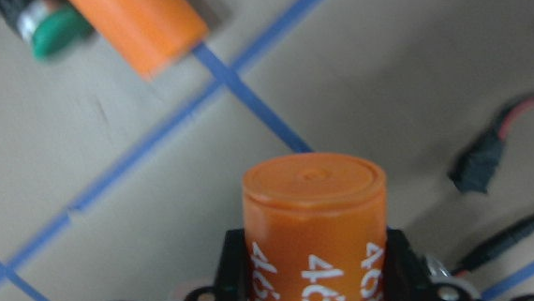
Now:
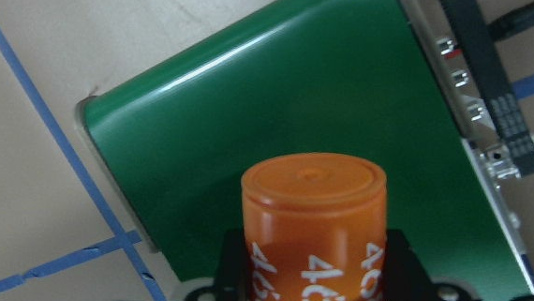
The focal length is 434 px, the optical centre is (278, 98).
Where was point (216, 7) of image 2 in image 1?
hidden
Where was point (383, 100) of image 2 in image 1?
out of view
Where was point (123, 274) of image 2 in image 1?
out of view
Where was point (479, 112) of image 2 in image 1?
out of view
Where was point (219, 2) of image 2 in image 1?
hidden
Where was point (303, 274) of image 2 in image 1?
moved
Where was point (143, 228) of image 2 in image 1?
out of view
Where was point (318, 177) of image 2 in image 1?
moved
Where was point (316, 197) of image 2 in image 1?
moved
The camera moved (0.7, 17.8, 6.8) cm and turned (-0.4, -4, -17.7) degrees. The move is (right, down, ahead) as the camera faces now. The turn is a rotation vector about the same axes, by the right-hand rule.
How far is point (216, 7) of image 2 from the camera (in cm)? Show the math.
In image 1: hidden, so can't triangulate
Depth by eye: about 24.7 cm
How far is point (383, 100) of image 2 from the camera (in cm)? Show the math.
In image 1: out of view, so can't triangulate
Depth by eye: about 16.8 cm
